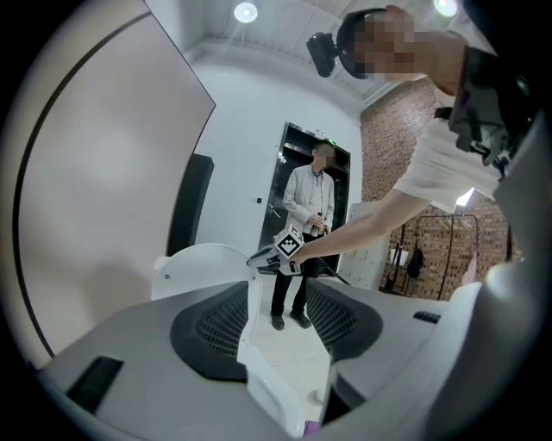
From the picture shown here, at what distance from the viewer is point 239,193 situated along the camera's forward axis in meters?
2.252

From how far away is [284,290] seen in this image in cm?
116.8

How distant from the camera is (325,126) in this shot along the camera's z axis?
288.6cm

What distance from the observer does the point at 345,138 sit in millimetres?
3088

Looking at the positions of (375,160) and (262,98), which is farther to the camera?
(375,160)

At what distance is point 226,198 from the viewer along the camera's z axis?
2178 millimetres

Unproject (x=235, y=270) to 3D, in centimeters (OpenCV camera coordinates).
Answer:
(-14.3, 18.2, 41.5)

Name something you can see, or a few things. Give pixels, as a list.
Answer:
- bystander (308,216)
- brick wall (396,163)
- dark doorway (298,163)
- round ceiling light (245,12)

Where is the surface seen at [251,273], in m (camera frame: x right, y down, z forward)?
(-0.097, 0.203, 0.448)

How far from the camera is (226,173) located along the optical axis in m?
2.179

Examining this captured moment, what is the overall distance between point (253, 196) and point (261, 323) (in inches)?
75.65

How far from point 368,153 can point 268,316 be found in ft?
14.177

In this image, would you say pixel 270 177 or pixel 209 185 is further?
pixel 270 177

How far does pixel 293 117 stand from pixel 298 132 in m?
0.423

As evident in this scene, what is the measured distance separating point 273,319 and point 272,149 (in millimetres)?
2746

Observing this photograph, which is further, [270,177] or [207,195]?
[270,177]

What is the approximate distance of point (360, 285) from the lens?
221.0 centimetres

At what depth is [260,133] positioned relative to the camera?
2371mm
